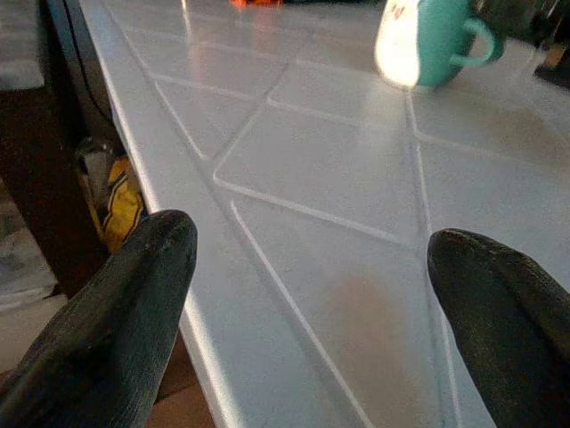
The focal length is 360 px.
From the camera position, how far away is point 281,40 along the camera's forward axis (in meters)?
0.393

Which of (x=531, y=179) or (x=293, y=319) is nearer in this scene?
(x=293, y=319)

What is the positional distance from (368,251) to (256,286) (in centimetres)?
5.1

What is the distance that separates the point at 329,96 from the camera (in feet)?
0.914

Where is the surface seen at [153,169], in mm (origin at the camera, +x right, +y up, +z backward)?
(-71, 23, -188)

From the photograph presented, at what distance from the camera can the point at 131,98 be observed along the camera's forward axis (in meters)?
0.251

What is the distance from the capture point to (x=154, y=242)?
0.078m

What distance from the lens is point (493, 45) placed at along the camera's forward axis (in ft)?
0.839

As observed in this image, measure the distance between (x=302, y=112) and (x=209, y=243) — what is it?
0.137 m

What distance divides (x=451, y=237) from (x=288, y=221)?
82 millimetres

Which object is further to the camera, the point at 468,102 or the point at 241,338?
the point at 468,102

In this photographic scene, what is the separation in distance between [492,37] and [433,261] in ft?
0.764

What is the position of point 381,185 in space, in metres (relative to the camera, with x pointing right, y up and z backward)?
(0.049, 0.015, -0.191)

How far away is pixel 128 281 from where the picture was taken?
2.57 inches

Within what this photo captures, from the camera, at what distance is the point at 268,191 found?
6.98 inches

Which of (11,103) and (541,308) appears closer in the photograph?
(541,308)

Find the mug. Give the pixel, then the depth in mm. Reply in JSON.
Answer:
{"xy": [427, 45], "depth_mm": 271}

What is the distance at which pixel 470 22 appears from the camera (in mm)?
254
